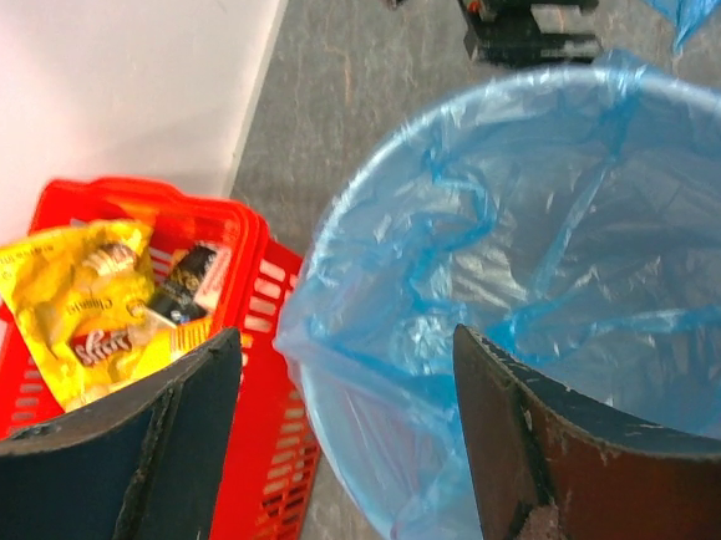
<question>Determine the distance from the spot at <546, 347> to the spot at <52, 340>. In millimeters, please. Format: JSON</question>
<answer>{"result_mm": 486}</answer>
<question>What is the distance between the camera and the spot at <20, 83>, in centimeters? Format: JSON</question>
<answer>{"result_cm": 50.7}</answer>
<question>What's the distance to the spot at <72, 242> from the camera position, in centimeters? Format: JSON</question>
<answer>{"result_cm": 52.3}</answer>
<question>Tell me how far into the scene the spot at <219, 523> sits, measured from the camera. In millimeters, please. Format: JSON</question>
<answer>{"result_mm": 405}</answer>
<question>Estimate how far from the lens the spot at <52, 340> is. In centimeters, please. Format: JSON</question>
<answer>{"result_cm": 50.6}</answer>
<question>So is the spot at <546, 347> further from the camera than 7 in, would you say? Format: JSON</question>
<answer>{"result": true}</answer>
